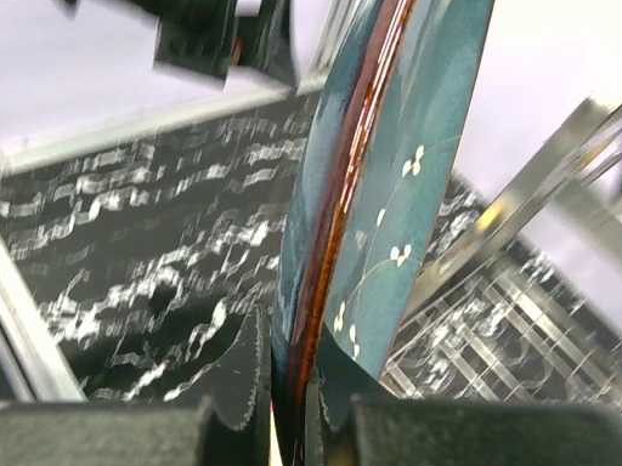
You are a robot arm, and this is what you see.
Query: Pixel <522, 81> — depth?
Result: Its depth is about 734 mm.
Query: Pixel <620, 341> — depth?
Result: Its depth is about 748 mm.
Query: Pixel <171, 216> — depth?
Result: Its depth is about 649 mm.
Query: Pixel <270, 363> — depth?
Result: Its depth is about 102 mm.
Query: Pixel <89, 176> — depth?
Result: Its depth is about 649 mm.
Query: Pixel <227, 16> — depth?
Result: Its depth is about 378 mm.
